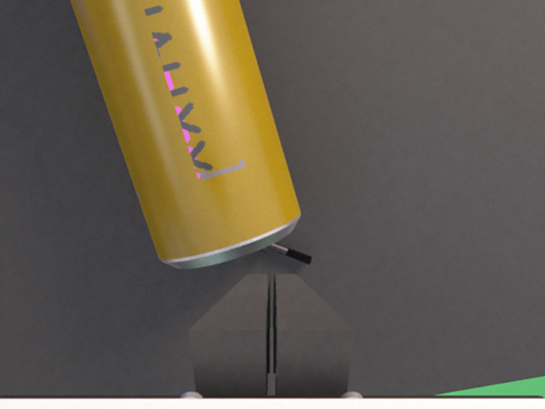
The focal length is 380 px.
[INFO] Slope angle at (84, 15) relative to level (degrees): 46
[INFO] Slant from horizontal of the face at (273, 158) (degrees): 60
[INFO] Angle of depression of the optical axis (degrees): 83
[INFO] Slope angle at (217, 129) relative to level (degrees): 22
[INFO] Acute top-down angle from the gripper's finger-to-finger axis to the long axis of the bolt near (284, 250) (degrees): 21
